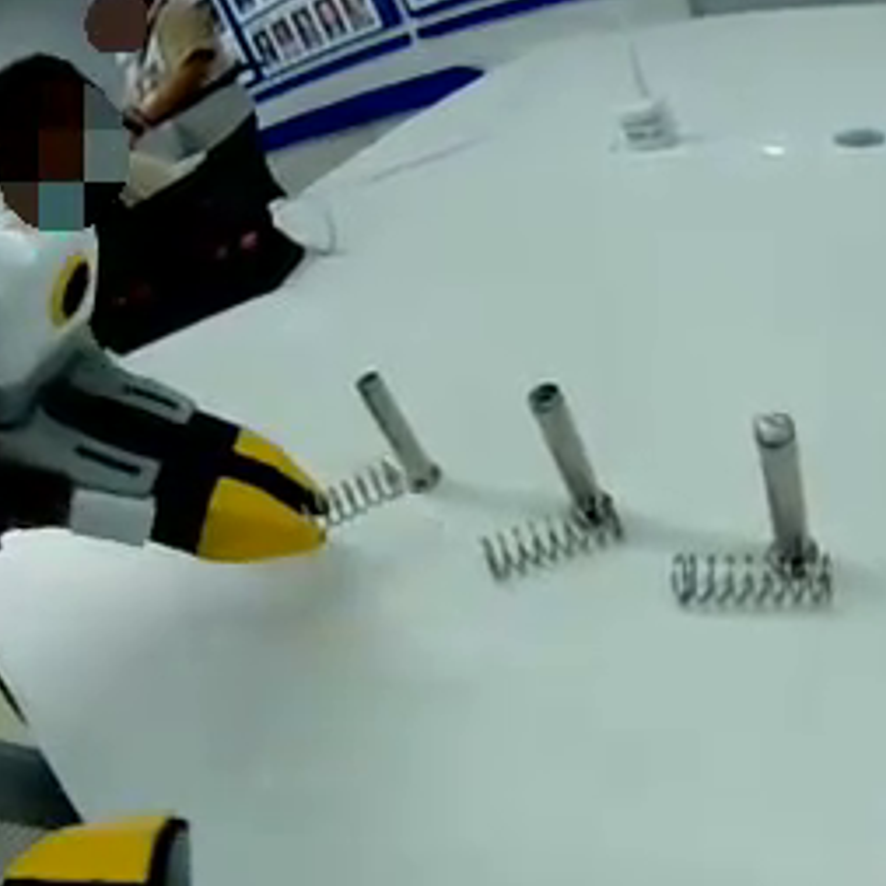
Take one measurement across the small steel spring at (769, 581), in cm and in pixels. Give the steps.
True size: about 5.1 cm
Opposite edges: (674, 581), (831, 581)
Size in pixels = 831 - 674 = 157 px
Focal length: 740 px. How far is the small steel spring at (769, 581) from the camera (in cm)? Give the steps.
Depth = focal length * true size / size in pixels = 740 * 5.1 / 157 = 24.0 cm
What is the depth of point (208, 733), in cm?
25.8
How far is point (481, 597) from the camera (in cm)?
26.6
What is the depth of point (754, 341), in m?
0.322
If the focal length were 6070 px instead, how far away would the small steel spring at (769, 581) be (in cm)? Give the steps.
Depth = focal length * true size / size in pixels = 6070 * 5.1 / 157 = 197.2 cm
